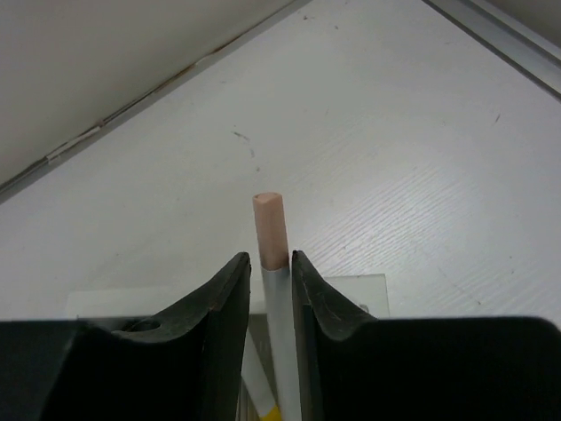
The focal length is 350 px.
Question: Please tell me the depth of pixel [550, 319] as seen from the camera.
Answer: Roughly 254 mm.

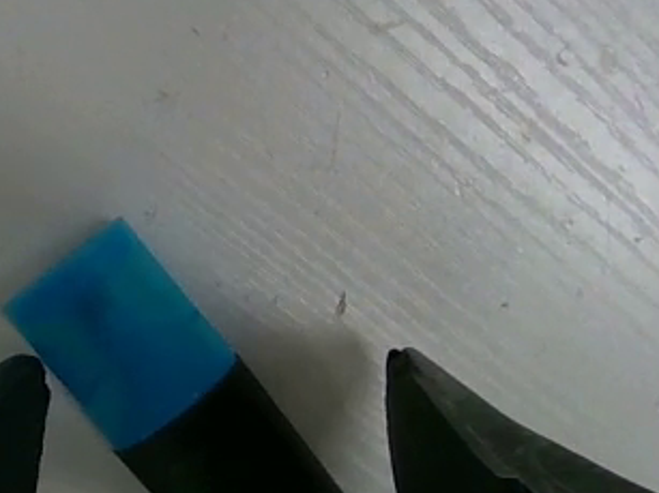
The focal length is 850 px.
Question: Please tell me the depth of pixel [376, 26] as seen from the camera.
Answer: Roughly 151 mm.

